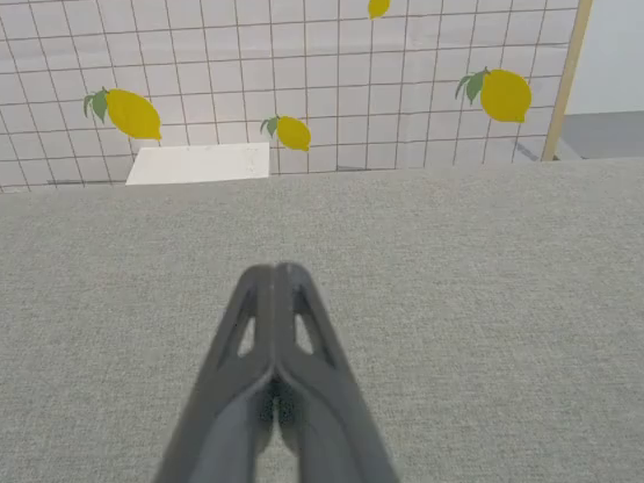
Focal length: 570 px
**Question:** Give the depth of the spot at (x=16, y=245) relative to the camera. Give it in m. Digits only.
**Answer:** 0.363

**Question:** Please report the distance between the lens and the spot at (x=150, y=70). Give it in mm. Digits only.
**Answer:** 845

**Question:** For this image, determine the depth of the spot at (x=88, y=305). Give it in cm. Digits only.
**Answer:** 30.8

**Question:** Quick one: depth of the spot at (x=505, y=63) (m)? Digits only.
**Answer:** 0.889

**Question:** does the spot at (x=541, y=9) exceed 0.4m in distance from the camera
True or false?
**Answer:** true

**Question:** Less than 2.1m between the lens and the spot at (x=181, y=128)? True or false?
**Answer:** true

